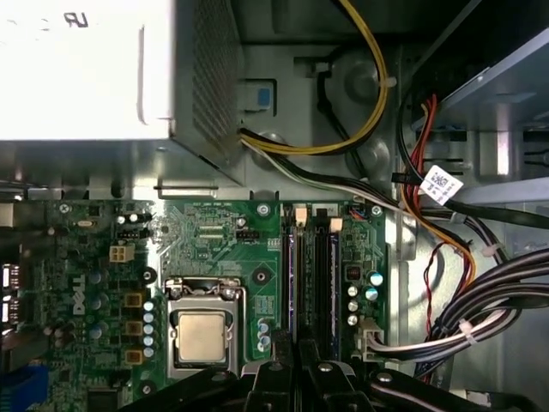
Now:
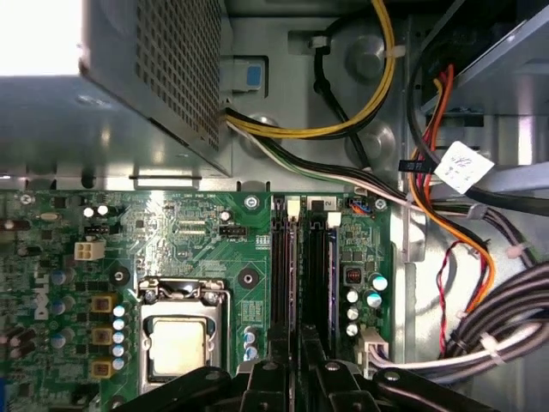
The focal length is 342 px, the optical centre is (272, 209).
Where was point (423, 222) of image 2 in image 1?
[414, 225]
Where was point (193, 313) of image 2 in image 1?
[213, 307]
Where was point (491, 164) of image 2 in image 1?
[462, 183]
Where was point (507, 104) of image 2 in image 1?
[486, 122]
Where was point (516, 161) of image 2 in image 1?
[496, 170]
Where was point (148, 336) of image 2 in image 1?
[174, 327]
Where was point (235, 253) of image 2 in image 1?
[249, 254]
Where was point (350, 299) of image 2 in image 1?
[350, 294]
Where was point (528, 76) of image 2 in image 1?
[502, 103]
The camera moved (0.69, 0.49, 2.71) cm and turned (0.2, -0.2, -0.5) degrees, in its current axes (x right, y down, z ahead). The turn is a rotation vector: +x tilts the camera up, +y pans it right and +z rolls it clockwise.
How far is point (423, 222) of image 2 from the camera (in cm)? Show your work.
In image 1: (414, 225)
Lens distortion: small
Corrected for the turn = (414, 225) rotated by (-0.2, 0.2, 0.5) degrees = (415, 227)
Parallax in x = 415 - 423 = -8 px, too small to triangulate
Depth ≈ 19.6 cm
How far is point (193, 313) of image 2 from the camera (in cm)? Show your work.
In image 1: (213, 307)
Lens distortion: small
Corrected for the turn = (213, 307) rotated by (-0.2, 0.2, 0.5) degrees = (213, 308)
Parallax in x = 213 - 193 = 20 px
Pixels from centre = 213 - 272 = -59 px
Depth = (focal length * move right - pixels from centre * move ahead) / parallax = (342 * 0.69 - (-59) * 2.71) / 20 = (235.98 - (-159.89)) / 20 = 395.87 / 20 = 19.8 cm
